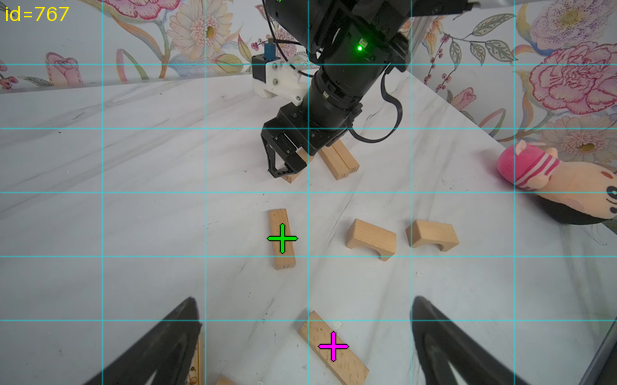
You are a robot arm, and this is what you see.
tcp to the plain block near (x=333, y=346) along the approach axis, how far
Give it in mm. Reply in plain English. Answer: Around 69 millimetres to go.
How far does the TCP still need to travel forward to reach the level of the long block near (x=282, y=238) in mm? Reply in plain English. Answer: 165 millimetres.
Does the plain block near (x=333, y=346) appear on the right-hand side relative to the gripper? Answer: yes
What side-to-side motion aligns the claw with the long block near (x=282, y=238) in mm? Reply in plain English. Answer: 28 millimetres to the left, more or less.
